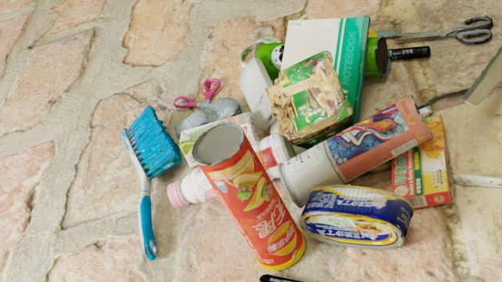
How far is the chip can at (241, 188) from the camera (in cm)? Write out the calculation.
Edge pixels: (208, 129), (289, 267)
True size parallel to the image plane ≈ 20.4 cm
Apparent size = √((289 − 208)² + (267 − 129)²) = 160 px
Focal length ≈ 720 px
Depth = focal length × true size / apparent size = 720 × 20.4 / 160 = 91.8 cm
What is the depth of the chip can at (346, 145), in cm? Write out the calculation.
Edge pixels: (284, 188), (420, 116)
True size parallel to the image plane ≈ 21.6 cm
Apparent size = √((420 − 284)² + (188 − 116)²) = 154 px
Depth = focal length × true size / apparent size = 720 × 21.6 / 154 = 101.0 cm
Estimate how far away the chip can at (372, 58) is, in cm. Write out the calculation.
Edge pixels: (240, 56), (389, 53)
True size parallel to the image plane ≈ 25.8 cm
Apparent size = √((389 − 240)² + (56 − 53)²) = 149 px
Depth = focal length × true size / apparent size = 720 × 25.8 / 149 = 124.7 cm
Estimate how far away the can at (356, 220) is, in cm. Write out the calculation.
Edge pixels: (302, 209), (410, 224)
True size parallel to the image plane ≈ 14.2 cm
Apparent size = √((410 − 302)² + (224 − 209)²) = 109 px
Depth = focal length × true size / apparent size = 720 × 14.2 / 109 = 93.8 cm
